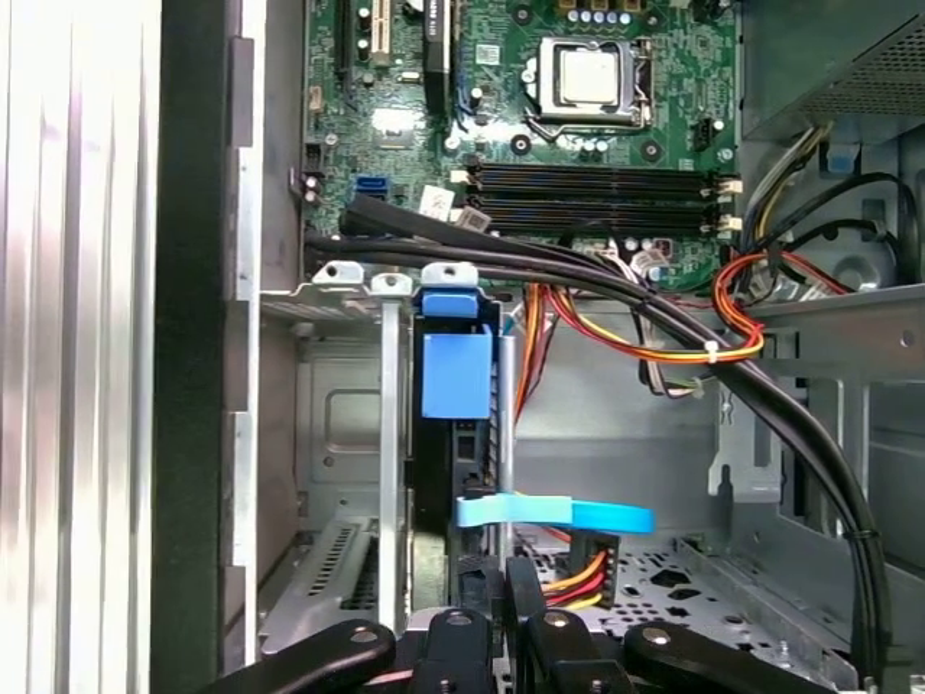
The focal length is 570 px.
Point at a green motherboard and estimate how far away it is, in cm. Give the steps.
Position in the image: (373, 126)
Edge pixels: (305, 117), (736, 117)
Span in the image = 736 - 305 = 431 px
Physical span ≈ 24.8 cm
Depth = focal length * physical span / span in the image = 570 * 24.8 / 431 = 32.8 cm
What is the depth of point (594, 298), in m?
0.335
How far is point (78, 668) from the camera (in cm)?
32.2
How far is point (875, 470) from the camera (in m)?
0.281
